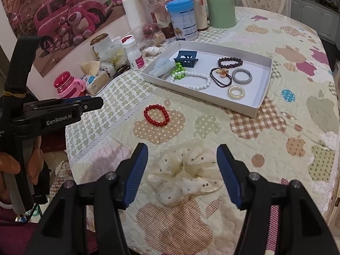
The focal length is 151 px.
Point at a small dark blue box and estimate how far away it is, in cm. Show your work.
Position in the image: (186, 58)
Edge pixels: (174, 58), (197, 59)
Apparent size = sqrt((197 - 174)^2 + (59 - 58)^2) = 23 px
True size ≈ 7.1 cm
Depth = focal length * true size / apparent size = 151 * 7.1 / 23 = 46.6 cm
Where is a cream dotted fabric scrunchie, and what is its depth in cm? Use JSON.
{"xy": [185, 175], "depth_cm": 22.8}
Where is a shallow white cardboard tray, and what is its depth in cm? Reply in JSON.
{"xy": [260, 102], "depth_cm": 28.6}
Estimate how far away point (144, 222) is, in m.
0.20
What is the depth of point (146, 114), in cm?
35.6
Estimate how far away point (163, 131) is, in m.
0.32
